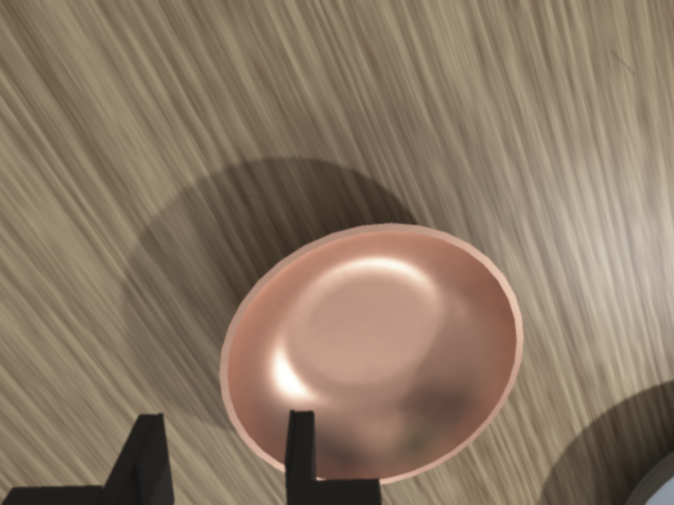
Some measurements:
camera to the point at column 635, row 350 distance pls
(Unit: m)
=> approximately 0.313 meters
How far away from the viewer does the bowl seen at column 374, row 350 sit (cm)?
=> approximately 28.2 centimeters
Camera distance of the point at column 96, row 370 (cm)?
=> approximately 26.9 centimeters
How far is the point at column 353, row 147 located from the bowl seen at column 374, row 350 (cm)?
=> approximately 9.4 centimeters
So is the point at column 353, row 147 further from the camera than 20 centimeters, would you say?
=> yep
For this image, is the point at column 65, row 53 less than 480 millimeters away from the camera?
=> yep
